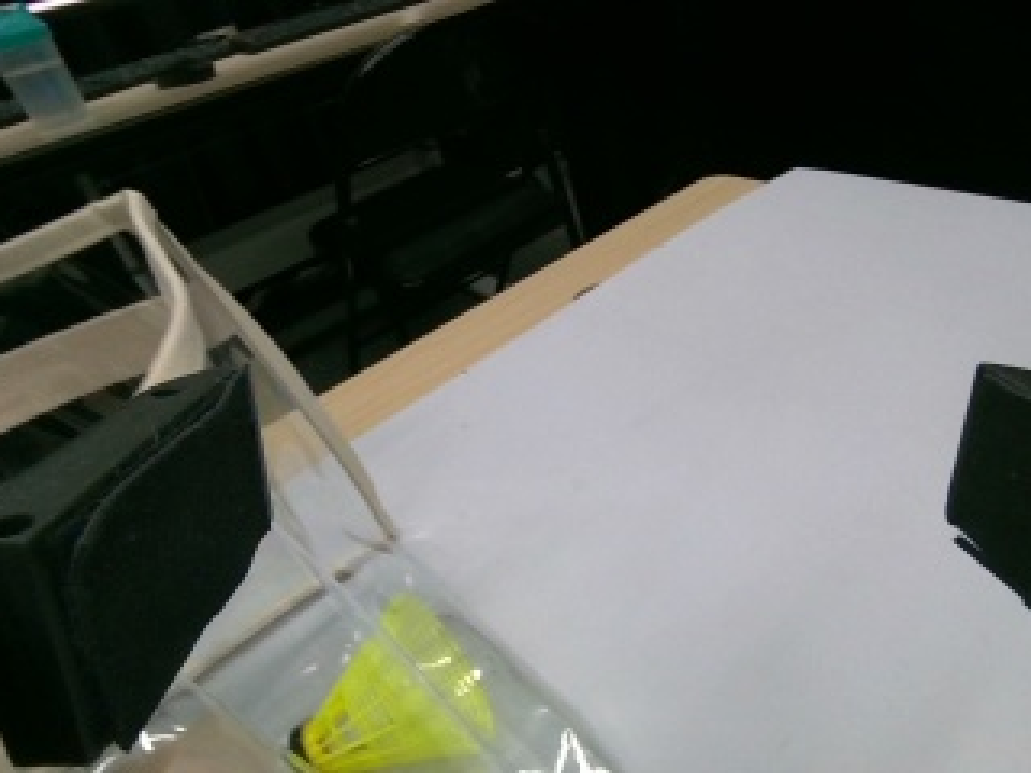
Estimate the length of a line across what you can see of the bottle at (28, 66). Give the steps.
Actual size ≈ 9.1 cm
Edges: (4, 83), (57, 47)
Apparent size = sqrt((57 - 4)^2 + (83 - 47)^2) = 64 px
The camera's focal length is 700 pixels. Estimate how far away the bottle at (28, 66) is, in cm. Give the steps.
Depth = focal length * actual size / apparent size = 700 * 9.1 / 64 = 99.5 cm
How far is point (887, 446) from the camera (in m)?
0.360
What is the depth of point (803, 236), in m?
0.552
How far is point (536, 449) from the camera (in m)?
0.402
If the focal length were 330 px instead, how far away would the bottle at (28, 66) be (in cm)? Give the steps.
Depth = focal length * actual size / apparent size = 330 * 9.1 / 64 = 46.9 cm
